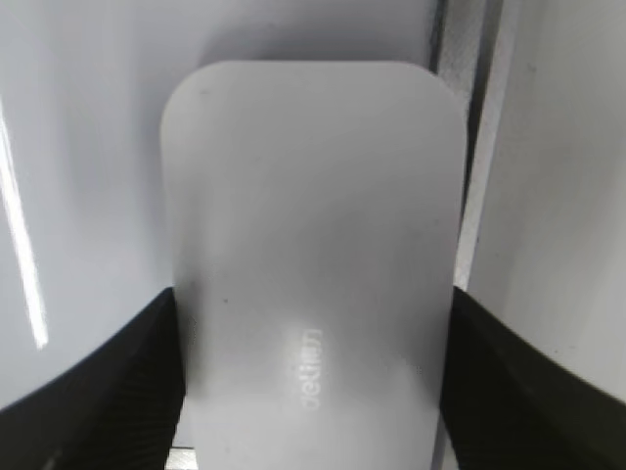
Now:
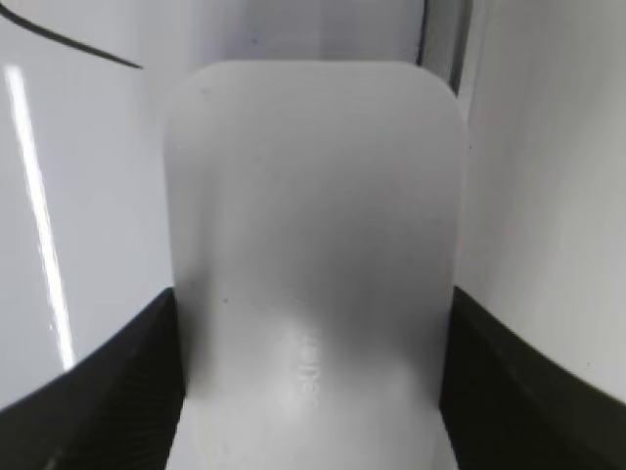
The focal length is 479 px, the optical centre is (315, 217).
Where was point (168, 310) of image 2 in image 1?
on the gripper
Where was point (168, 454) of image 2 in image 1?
on the gripper
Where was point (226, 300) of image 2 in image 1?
moved
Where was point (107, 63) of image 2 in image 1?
out of view
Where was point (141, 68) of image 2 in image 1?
out of view
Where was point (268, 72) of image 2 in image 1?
moved
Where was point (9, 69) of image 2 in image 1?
out of view
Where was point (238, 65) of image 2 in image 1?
moved
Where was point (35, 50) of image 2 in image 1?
out of view
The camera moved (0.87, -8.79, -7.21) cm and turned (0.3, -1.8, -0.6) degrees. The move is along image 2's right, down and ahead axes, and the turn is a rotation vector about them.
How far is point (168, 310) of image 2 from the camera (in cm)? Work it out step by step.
In image 1: it moves with the camera, so can't triangulate
Estimated depth ≈ 10.4 cm
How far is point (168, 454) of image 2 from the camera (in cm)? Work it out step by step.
In image 1: it moves with the camera, so can't triangulate
Estimated depth ≈ 10.2 cm
